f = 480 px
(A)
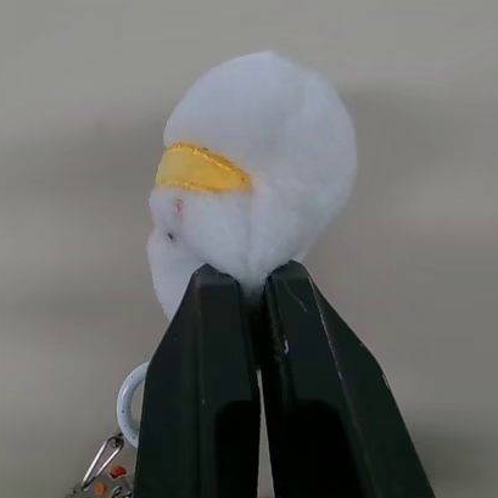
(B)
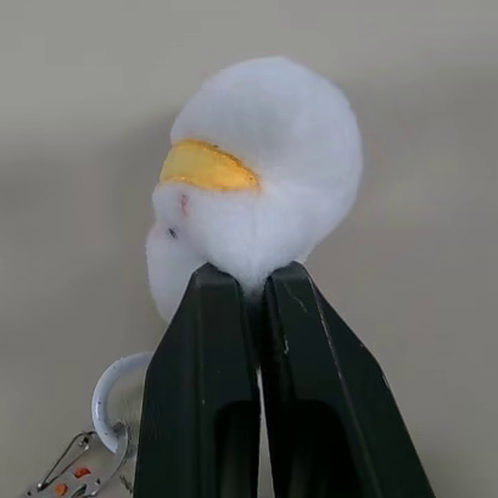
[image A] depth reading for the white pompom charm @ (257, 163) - 8.7 cm.
